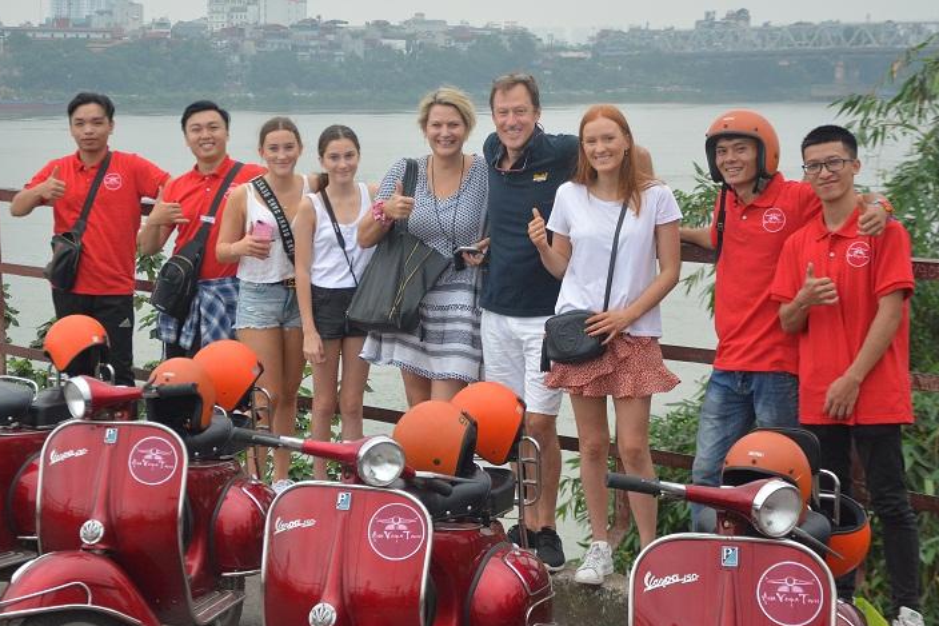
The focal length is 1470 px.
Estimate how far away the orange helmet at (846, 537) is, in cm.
356.8
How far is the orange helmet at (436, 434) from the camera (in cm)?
382.2
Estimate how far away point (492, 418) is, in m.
3.91
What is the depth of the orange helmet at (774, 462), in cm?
341.8
